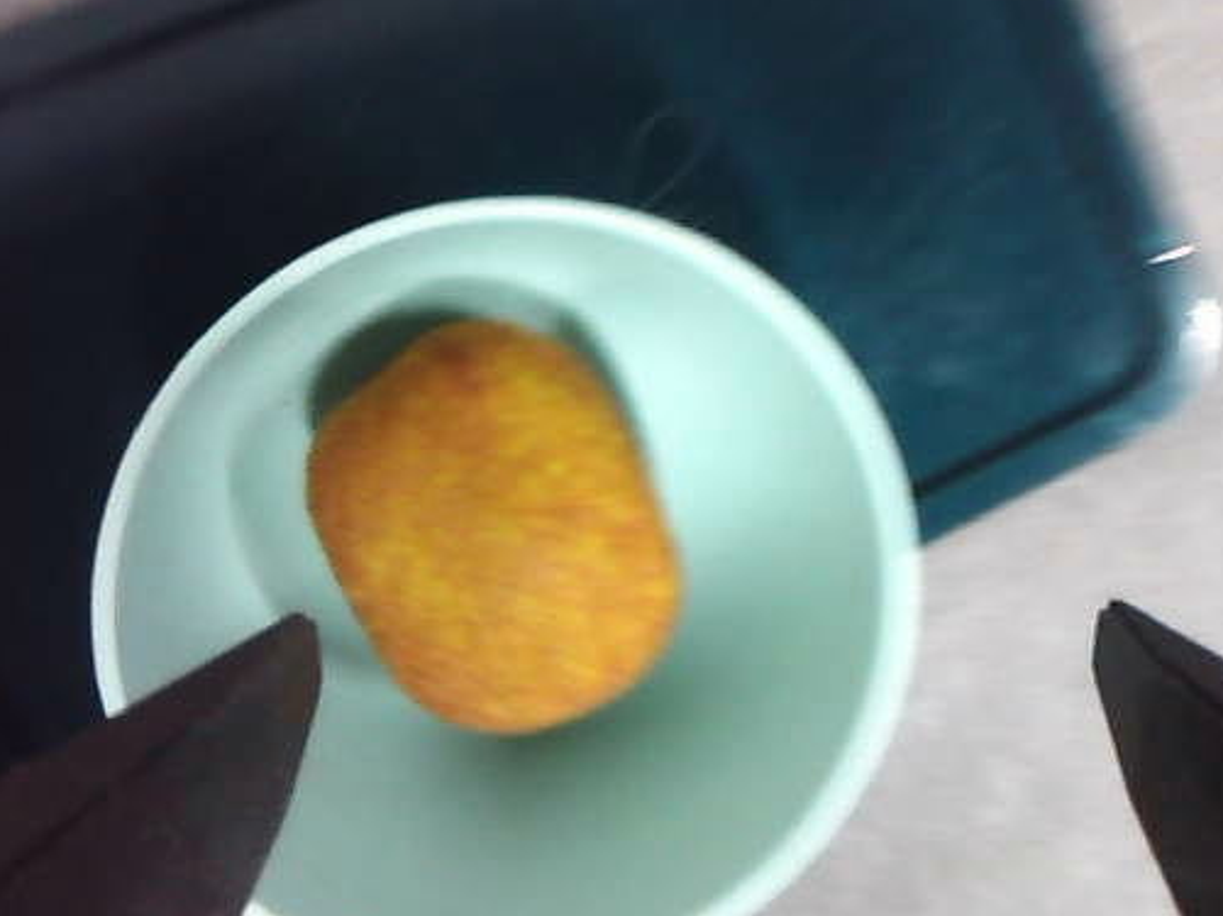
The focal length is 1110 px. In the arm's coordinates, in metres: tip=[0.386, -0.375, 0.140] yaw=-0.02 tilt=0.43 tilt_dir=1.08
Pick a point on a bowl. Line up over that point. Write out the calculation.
Bowl: pixel (631, 829)
Spot straight below the gripper: (637, 556)
Offset right in the image ≈ 0.000 m
Offset up in the image ≈ -0.047 m
Image right, in the arm's axes = (cos(yaw), sin(yaw)) = (cos(-0.02), sin(-0.02)) = (1.000, -0.020)
Image up, in the arm's axes = (-sin(yaw), cos(yaw)) = (0.020, 1.000)
Move = offset right · image right + offset up · image up = 0.000 · (1.000, -0.020) + (-0.047) · (0.020, 1.000) = (-0.001, -0.047) m
New position = tip + move = (0.386, -0.375) + (-0.001, -0.047) = (0.385, -0.422) m
Length of the move = √((-0.001)² + (-0.047)²) = 0.047 m
Lined up already (within 0.02 m)? 0.047 ≥ 0.02, so no
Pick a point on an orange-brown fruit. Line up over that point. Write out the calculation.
Orange-brown fruit: pixel (484, 511)
Spot straight below the gripper: (637, 556)
Offset right in the image ≈ -0.025 m
Offset up in the image ≈ 0.009 m
Image right, in the arm's axes = (cos(yaw), sin(yaw)) = (cos(-0.02), sin(-0.02)) = (1.000, -0.020)
Image up, in the arm's axes = (-sin(yaw), cos(yaw)) = (0.020, 1.000)
Move = offset right · image right + offset up · image up = -0.025 · (1.000, -0.020) + 0.009 · (0.020, 1.000) = (-0.025, 0.009) m
New position = tip + move = (0.386, -0.375) + (-0.025, 0.009) = (0.361, -0.366) m
Length of the move = √((-0.025)² + 0.009²) = 0.027 m
Lined up already (within 0.02 m)? 0.027 ≥ 0.02, so no
